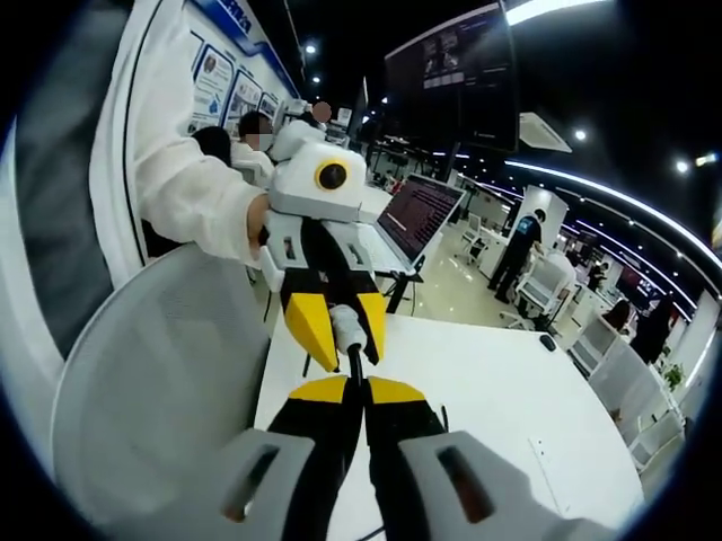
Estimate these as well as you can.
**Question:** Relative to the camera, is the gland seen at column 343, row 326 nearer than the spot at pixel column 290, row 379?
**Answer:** yes

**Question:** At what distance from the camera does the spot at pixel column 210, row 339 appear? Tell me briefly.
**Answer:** Roughly 11in.

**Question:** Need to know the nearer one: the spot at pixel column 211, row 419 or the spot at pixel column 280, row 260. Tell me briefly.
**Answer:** The spot at pixel column 280, row 260 is in front.

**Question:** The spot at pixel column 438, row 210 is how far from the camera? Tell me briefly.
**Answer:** Estimated at 22in.

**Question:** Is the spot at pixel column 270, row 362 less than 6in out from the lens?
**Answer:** no

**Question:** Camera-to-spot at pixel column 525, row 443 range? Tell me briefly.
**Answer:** The spot at pixel column 525, row 443 sits about 13in away.

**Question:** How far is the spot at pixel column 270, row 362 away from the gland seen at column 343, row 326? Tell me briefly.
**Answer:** ~13in

